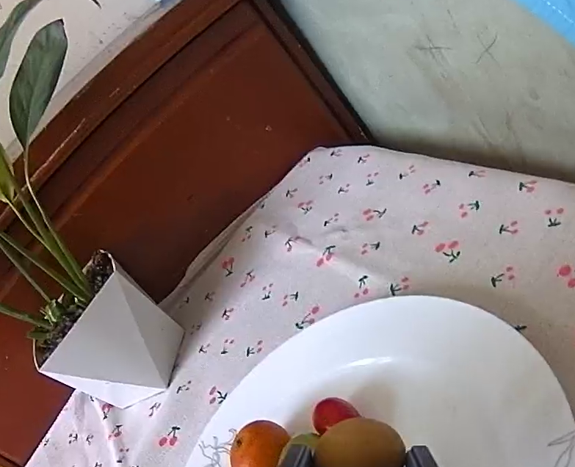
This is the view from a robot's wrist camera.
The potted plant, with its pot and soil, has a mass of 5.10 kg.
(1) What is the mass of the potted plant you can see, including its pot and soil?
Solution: 5.10 kg
(2) What's the distance to the spot at (x=116, y=136) from the camera position? Use a full sentence.
Solution: The spot at (x=116, y=136) sits 409 millimeters from the camera.
(3) which of the spot at (x=359, y=461) and the spot at (x=124, y=177) does the camera see from farther away
Use a full sentence.
Solution: Of the spot at (x=359, y=461) and the spot at (x=124, y=177), the one farther from the camera is the spot at (x=124, y=177).
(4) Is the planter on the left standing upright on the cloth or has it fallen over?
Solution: It is standing upright.
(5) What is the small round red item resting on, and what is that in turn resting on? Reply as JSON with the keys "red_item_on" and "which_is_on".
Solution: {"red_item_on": "white plate", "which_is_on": "cherry-patterned cloth"}
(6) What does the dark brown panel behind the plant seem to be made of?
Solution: It seems to be made of wood.
